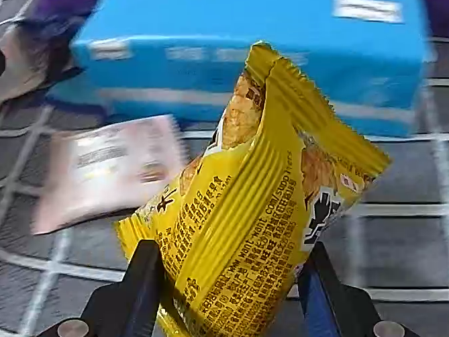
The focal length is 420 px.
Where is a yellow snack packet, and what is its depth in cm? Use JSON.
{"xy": [243, 215], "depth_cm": 9.0}
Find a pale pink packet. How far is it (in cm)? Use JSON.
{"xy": [105, 170], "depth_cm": 17.6}
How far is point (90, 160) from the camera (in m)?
0.180
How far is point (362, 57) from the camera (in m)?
0.147
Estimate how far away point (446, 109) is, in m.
0.188
